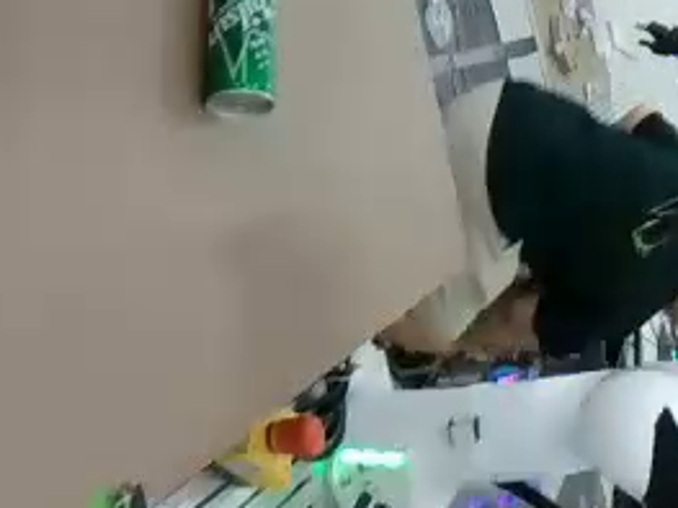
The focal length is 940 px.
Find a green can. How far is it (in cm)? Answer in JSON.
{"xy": [238, 73], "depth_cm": 66.0}
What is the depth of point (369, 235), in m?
0.899
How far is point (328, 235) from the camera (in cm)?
82.4
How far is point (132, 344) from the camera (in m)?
0.554
